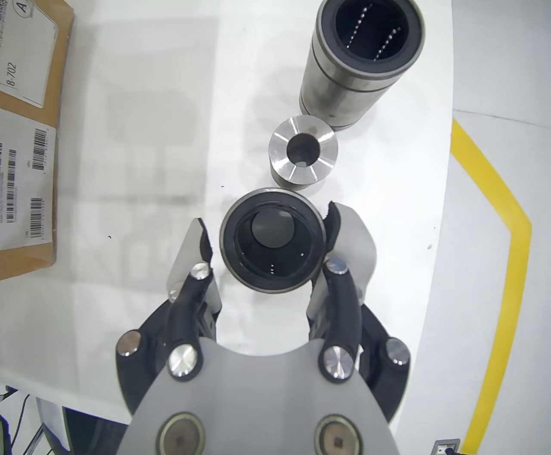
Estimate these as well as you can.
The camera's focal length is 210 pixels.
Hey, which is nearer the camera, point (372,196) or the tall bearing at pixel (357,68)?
The tall bearing at pixel (357,68).
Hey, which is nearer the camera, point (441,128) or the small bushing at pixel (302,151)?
The small bushing at pixel (302,151).
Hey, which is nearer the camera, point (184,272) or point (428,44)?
Point (184,272).
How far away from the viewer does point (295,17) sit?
5.9 inches.
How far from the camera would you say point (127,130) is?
6.5 inches.
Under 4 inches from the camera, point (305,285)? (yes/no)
No.
